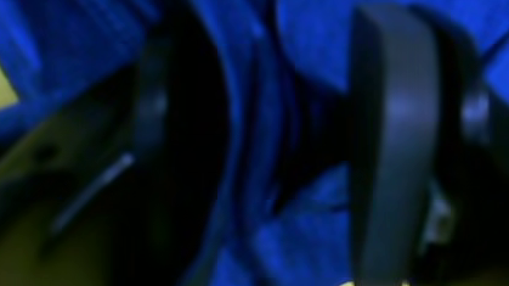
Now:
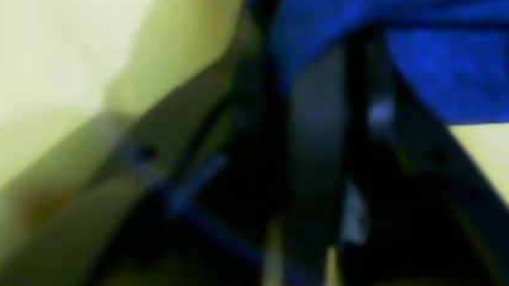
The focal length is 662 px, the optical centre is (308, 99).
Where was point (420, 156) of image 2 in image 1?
on the gripper
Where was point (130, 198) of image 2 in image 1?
on the gripper
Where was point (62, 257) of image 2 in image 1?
on the gripper
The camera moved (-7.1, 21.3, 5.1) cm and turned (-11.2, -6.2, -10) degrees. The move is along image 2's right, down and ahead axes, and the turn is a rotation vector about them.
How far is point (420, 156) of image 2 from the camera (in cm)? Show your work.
Match in image 1: it moves with the camera, so can't triangulate
Depth by eye: about 8.6 cm
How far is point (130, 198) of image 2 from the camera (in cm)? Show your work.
Match in image 1: it moves with the camera, so can't triangulate
Depth by eye: about 7.8 cm
